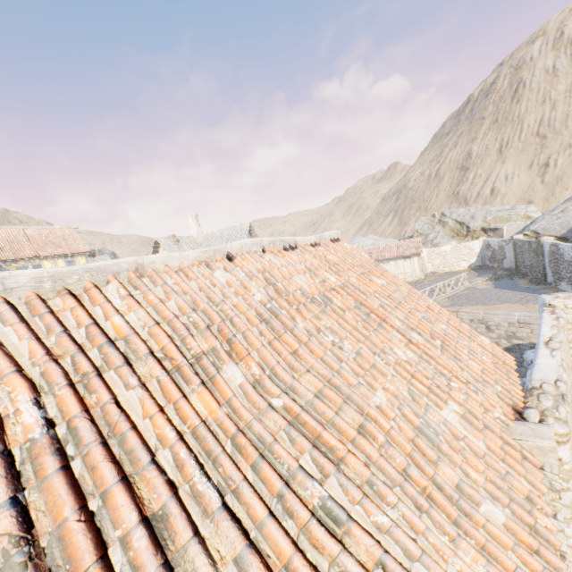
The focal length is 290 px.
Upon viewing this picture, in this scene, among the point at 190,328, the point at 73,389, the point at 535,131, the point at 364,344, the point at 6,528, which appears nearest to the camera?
the point at 6,528

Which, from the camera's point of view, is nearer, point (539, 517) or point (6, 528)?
point (6, 528)

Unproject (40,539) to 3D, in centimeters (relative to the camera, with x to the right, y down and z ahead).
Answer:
(-104, 107, 121)

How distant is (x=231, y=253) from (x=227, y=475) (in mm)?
2644

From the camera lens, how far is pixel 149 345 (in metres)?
2.20

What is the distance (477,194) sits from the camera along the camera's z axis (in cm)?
5328

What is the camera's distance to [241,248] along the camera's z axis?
3979mm

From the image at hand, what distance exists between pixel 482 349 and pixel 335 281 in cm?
303

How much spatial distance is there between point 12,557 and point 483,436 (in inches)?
148

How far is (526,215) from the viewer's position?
32.2 metres

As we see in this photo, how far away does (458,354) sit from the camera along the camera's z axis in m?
4.52

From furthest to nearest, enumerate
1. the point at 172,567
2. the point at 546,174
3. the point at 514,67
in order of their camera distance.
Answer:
the point at 514,67 > the point at 546,174 > the point at 172,567

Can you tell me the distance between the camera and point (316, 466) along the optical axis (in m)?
2.00

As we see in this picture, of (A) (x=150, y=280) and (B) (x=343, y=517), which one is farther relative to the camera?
(A) (x=150, y=280)

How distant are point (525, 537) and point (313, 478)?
6.27 feet

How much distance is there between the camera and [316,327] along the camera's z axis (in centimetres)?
338

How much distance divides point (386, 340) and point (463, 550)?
2127mm

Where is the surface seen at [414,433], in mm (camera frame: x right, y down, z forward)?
(1177, 1349, 2625)

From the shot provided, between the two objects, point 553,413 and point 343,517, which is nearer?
point 343,517

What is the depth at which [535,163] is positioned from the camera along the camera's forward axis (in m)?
49.0

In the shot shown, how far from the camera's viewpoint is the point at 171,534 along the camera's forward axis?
1.41m

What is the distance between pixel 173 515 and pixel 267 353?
1347 mm

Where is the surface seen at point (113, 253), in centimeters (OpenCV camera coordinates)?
(-4599, -868, 7606)
